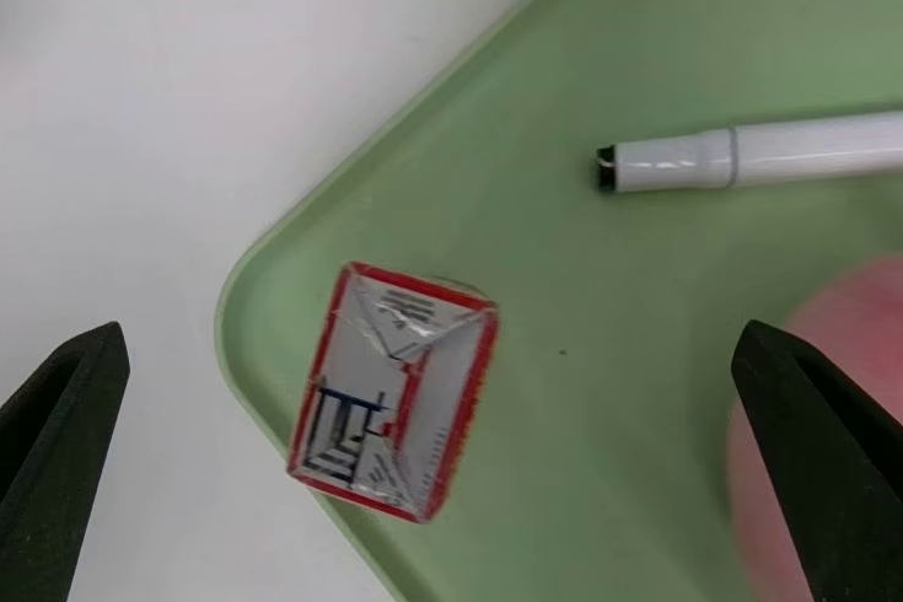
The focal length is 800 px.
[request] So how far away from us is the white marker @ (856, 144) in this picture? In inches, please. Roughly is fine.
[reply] Approximately 9in
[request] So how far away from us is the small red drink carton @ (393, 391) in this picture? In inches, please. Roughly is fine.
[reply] Approximately 6in
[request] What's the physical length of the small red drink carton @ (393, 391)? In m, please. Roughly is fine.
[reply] Approximately 0.05m
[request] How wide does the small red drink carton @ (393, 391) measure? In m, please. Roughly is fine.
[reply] Approximately 0.03m
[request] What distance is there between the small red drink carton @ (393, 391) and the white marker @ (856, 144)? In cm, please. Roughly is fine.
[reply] Approximately 15cm
